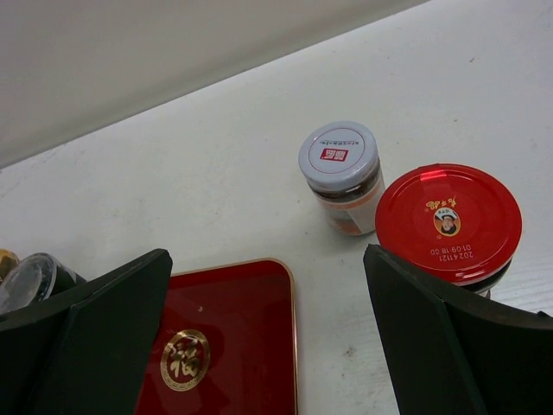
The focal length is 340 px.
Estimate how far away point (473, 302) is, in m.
0.082
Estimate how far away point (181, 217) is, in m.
0.426
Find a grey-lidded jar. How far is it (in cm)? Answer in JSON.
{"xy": [339, 155], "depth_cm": 26.2}
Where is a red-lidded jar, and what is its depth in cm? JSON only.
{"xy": [448, 218], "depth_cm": 16.6}
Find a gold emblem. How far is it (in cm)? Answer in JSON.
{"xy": [185, 358], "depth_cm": 32.6}
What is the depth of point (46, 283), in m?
0.255
